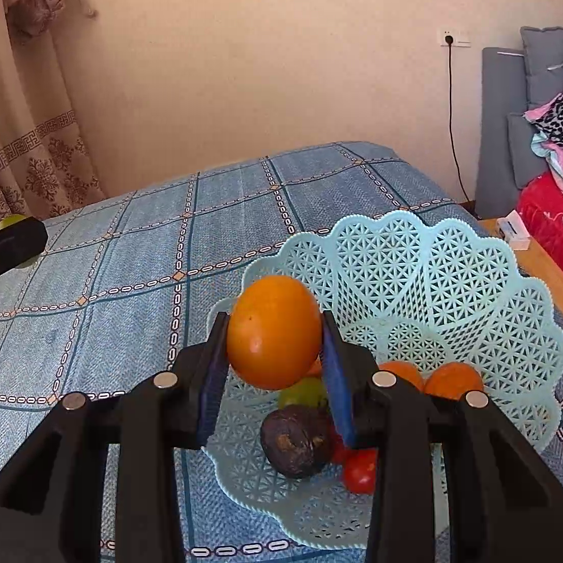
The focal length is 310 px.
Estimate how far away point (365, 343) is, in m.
0.207
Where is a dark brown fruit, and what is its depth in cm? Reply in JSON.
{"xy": [296, 440], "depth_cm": 13.0}
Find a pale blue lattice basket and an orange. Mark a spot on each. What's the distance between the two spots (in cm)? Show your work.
Pale blue lattice basket: at (425, 296), depth: about 21.1 cm
Orange: at (276, 321), depth: about 9.9 cm
Offset across the image: about 11.3 cm
Depth offset = 21.1 - 9.9 = 11.2 cm
Distance = sqrt(offset across the image^2 + depth offset^2) = sqrt(11.3^2 + 11.2^2) = 15.9 cm
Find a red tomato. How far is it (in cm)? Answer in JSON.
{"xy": [360, 468], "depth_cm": 11.9}
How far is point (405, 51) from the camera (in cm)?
98.8
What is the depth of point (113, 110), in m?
0.989
